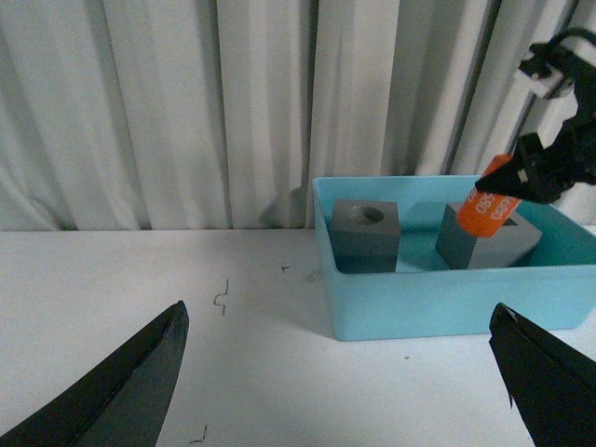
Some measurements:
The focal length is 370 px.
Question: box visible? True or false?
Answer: true

